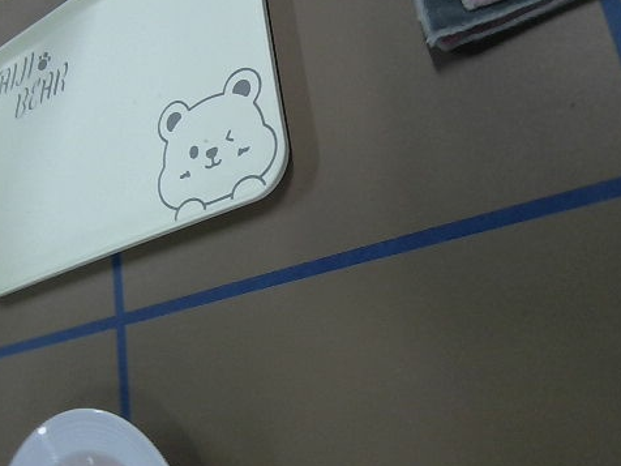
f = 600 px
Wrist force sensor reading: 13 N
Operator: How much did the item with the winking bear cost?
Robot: Can't tell from the photo.
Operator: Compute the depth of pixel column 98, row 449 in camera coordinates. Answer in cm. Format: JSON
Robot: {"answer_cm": 43.6}
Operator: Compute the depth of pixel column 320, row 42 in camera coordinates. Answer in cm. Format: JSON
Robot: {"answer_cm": 42.4}
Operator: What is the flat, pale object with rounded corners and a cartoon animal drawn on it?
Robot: A tray or board
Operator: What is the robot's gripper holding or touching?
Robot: No gripper is visible in the photo, so it can't be seen holding or touching anything.
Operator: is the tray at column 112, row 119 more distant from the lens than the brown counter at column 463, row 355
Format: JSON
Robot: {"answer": true}
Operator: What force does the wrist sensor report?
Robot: 13 N
